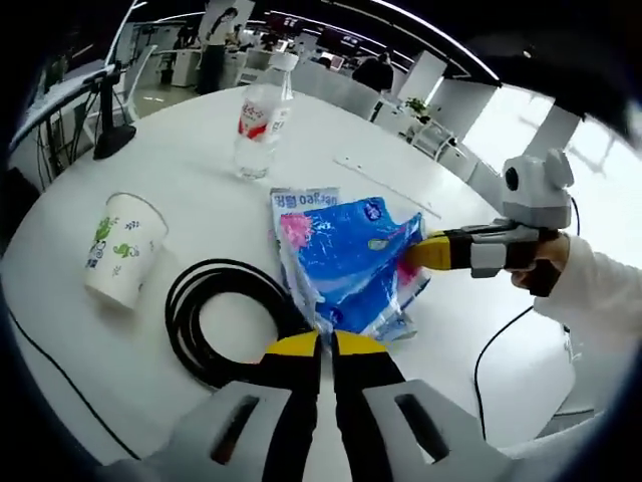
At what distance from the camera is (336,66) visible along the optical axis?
7.757ft

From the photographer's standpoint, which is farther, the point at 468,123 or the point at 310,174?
the point at 468,123

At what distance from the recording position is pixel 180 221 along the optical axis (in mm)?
188

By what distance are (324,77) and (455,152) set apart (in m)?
2.738

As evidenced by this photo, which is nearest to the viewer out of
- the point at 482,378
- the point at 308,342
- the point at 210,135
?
the point at 308,342

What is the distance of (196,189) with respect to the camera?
0.224 meters

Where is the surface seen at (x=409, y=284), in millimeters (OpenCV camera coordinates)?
(81, 45, 194)

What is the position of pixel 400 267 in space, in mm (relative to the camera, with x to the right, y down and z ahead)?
(69, 27, 192)

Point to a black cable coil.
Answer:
[217,316]

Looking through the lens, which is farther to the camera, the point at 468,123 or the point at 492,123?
the point at 468,123

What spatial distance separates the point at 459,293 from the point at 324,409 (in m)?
0.284

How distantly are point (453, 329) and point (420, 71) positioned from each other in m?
6.221

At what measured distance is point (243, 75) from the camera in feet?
6.163

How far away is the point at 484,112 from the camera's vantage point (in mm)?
2822

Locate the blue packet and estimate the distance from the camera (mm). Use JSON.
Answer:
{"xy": [352, 263], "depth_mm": 163}

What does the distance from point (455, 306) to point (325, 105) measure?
0.847 metres

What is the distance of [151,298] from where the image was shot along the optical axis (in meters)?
0.129

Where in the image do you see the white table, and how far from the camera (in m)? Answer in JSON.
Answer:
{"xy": [201, 167], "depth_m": 0.252}

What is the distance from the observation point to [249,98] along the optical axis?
0.627ft

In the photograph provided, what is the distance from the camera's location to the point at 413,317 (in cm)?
23.1
